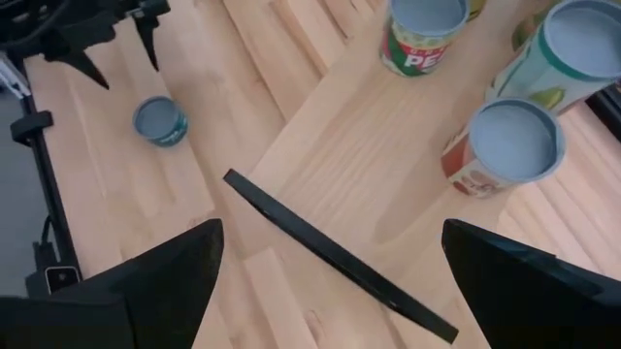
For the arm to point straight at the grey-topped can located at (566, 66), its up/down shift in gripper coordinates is 5 cm up.
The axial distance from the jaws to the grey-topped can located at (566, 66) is 12 cm.
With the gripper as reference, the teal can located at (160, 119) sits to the left.
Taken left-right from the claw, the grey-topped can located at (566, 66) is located 16 cm to the right.
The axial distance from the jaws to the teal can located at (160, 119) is 34 cm.
